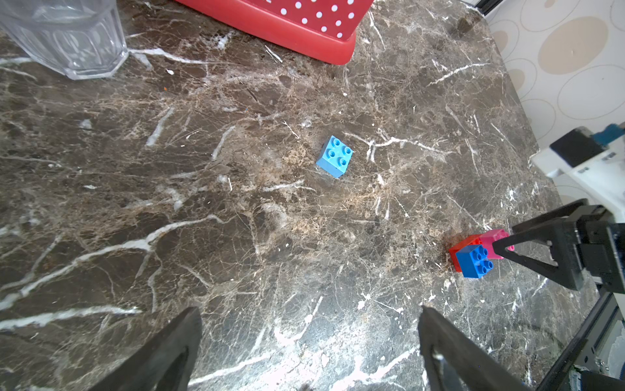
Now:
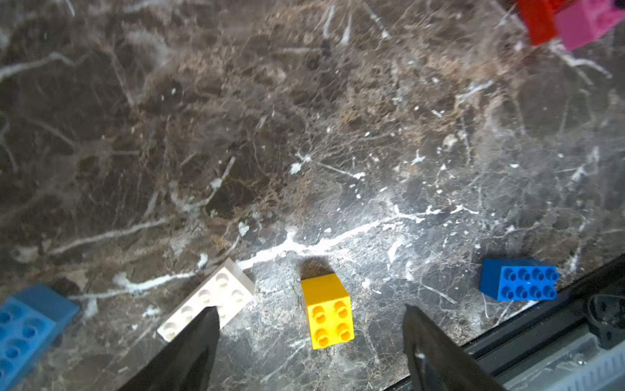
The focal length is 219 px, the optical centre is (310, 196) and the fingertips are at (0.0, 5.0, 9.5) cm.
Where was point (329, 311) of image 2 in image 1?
out of view
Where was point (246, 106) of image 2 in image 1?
[332, 257]
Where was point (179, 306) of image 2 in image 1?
out of view
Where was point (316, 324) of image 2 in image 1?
out of view
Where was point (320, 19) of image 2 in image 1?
[373, 204]
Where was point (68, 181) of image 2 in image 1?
[197, 319]
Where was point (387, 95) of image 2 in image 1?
[411, 252]
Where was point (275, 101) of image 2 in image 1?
[349, 254]
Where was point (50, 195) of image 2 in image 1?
[180, 334]
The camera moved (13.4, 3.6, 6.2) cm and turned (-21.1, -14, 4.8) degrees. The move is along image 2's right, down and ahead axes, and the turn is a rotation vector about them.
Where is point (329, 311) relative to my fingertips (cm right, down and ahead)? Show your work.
In image 1: out of view, so can't triangulate
Estimated depth ≈ 15.6 cm
Right of the camera ≈ 1.4 cm
Down from the camera ≈ 7.7 cm
Offset = (right, down, depth) − fingertips = (1.4, 7.7, 15.6) − (0.0, 5.0, 9.5) = (1.4, 2.7, 6.1) cm
Between the fingers? no
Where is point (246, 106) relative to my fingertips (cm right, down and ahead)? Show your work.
In image 1: (332, 257)
Lens distortion: small
Without the rotation = (332, 257) rotated by (21.1, 14, -4.8) degrees = (389, 171)
Parallax in x = 389 − 246 = 143 px
Pixels from centre = 389 − 310 = 79 px
Depth = (focal length × move right − pixels from centre × move ahead) ÷ parallax = (219 × 13.4 − 79 × 6.2) ÷ 143 = (2934.6 − 489.8) ÷ 143 = 2444.8 ÷ 143 = 17.1 cm
Right of the camera ≈ -4.9 cm
Down from the camera ≈ -6.6 cm
Offset = (right, down, depth) − fingertips = (-4.9, -6.6, 17.1) − (0.0, 5.0, 9.5) = (-4.9, -11.6, 7.6) cm
Between the fingers? no
